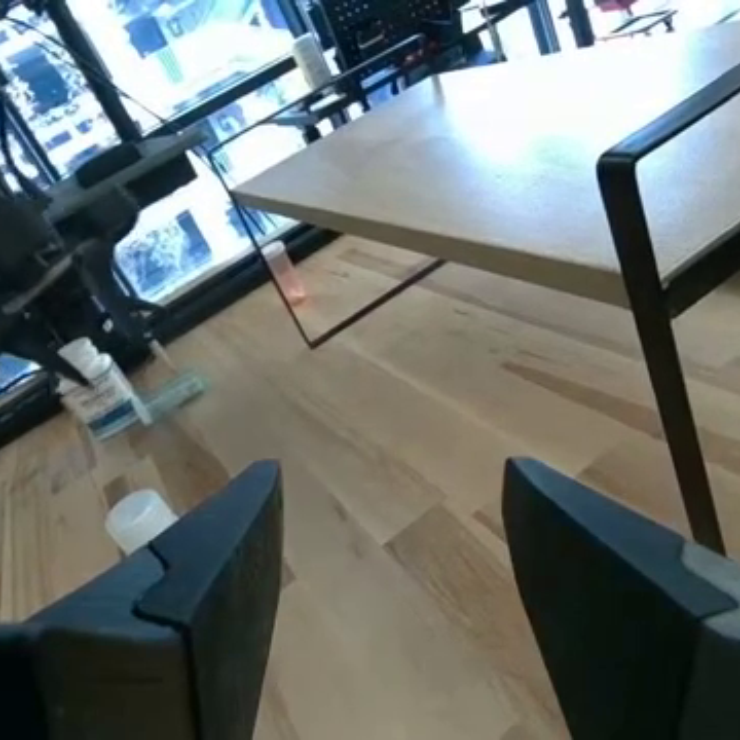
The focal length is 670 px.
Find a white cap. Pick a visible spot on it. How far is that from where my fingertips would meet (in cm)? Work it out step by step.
Where the fingertips would meet: pixel (405, 484), depth ≈ 10.9 cm
White cap: pixel (142, 514), depth ≈ 35.0 cm
Ahead = object depth - fingertip depth = 35.0 - 10.9 = 24.1 cm
Right of the fingertips ≈ -11.5 cm
Down from the fingertips ≈ 5.7 cm
Distance = √(ahead² + right² + down²) = √(24.1² + (-11.5)² + 5.7²) = 27.3 cm
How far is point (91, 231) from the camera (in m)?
0.519
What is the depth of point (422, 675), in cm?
27.5
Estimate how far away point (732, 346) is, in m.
0.361
